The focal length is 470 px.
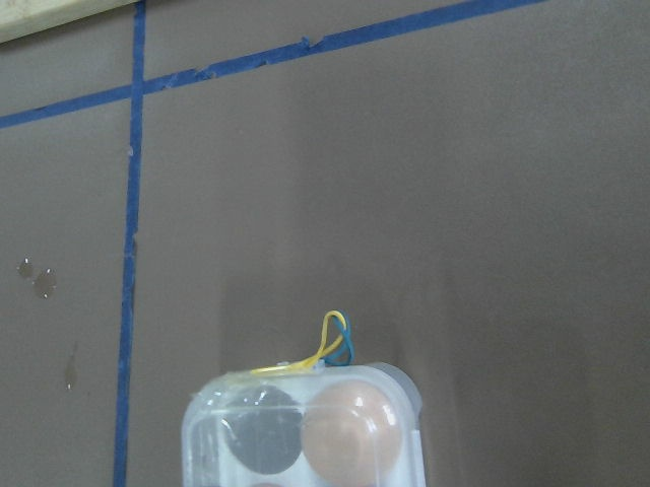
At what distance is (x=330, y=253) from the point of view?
0.264 meters

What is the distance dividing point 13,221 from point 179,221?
0.153m

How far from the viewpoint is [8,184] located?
364mm

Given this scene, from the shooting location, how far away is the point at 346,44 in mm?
277

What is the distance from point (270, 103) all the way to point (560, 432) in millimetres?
235

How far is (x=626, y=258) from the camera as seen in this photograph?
21.3 cm

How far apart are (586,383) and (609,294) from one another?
42 mm

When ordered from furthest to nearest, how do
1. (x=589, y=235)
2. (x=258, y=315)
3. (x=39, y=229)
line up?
(x=39, y=229) > (x=258, y=315) > (x=589, y=235)

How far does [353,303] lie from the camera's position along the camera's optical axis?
0.838 ft

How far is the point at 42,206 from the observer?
0.348m

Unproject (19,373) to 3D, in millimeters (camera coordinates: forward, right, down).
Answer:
(337, -221, 95)

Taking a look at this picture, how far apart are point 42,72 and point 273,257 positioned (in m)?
0.255

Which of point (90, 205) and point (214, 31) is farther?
point (90, 205)

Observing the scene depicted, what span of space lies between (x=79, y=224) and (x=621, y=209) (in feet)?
1.090

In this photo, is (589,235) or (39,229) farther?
(39,229)

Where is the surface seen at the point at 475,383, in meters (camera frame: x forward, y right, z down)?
(0.229, 0.073, 0.069)

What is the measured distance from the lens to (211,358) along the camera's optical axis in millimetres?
283

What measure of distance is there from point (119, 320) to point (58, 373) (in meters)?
0.063

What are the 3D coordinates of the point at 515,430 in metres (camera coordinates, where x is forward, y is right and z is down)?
(0.220, 0.089, 0.089)

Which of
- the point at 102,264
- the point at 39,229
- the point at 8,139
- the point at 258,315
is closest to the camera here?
the point at 258,315

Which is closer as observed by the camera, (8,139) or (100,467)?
(100,467)

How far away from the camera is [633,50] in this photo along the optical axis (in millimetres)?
222

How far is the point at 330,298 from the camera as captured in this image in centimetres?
26.0
